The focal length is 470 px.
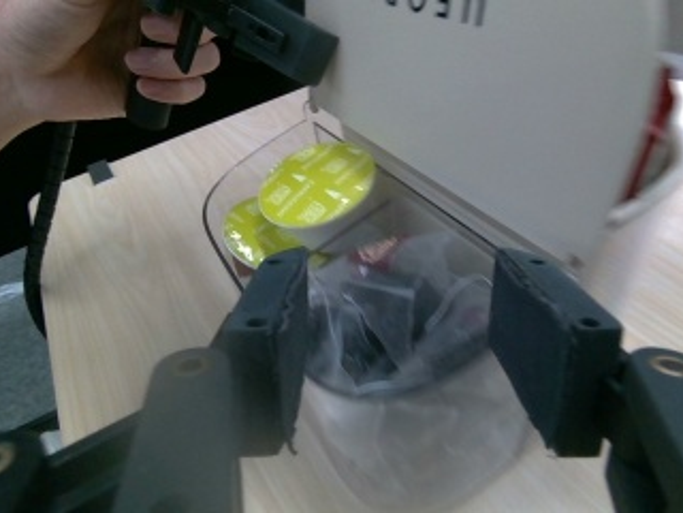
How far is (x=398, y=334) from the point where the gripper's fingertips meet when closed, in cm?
5.6

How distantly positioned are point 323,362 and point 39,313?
0.31 metres

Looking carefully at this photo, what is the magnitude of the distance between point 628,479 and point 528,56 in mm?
102

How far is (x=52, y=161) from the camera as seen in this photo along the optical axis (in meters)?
0.32

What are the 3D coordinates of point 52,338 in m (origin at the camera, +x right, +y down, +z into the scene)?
(-0.199, 0.057, 0.325)

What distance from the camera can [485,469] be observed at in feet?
0.69

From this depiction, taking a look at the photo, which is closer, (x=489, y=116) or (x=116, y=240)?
(x=489, y=116)

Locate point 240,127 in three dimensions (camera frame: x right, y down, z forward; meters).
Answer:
(-0.112, -0.143, 0.518)

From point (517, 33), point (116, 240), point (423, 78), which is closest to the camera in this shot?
point (517, 33)

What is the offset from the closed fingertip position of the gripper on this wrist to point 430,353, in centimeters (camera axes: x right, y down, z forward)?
(1.6, 2.6, 4.1)

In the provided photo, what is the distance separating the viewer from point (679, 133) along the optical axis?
147 millimetres

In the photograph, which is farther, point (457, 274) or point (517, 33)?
point (457, 274)

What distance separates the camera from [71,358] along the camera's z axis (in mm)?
309

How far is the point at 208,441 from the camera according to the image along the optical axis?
53 millimetres

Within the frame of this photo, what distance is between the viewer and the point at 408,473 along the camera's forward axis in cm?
19.2

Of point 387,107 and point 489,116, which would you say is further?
point 387,107

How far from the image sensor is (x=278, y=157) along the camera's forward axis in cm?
23.2

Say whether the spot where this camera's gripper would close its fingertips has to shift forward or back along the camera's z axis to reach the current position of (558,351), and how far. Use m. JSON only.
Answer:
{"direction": "back", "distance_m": 0.041}

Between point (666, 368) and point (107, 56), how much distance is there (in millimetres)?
290

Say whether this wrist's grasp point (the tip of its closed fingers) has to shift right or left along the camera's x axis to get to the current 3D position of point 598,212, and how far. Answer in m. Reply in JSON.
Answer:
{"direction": "right", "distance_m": 0.053}

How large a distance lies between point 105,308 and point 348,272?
0.775 feet

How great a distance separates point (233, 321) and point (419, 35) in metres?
0.12

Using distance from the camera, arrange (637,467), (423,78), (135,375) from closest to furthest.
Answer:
(637,467) → (423,78) → (135,375)

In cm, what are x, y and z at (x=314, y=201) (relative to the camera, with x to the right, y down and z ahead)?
(-1.1, -2.3, 19.6)

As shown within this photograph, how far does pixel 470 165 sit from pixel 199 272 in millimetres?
251

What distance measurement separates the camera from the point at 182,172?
0.47 meters

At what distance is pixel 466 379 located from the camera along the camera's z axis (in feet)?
0.53
